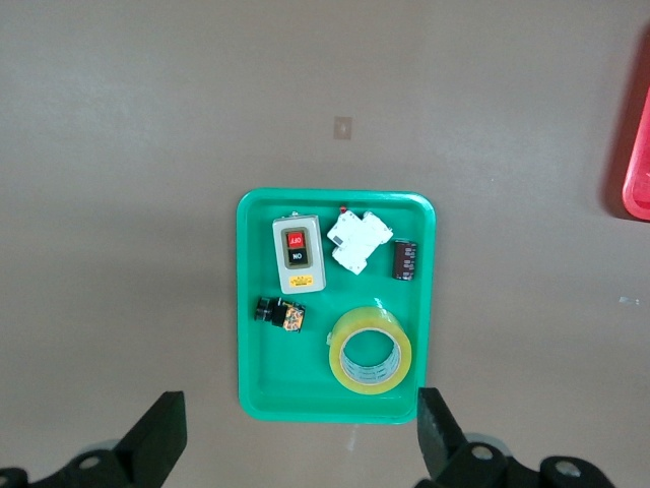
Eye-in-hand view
Left or right in the image: which way should the tape be moved to line up with the gripper?
=> left
Which way, right or left, must a person slide the green tray at pixel x=287, y=381 in this image to put it in line with the gripper?
=> right
If we drive the gripper forward 60 cm, do the fingertips stop short of the point where they'd be even with the green tray at pixel x=287, y=381? Write 1 for yes and 0 for no.
=> 0
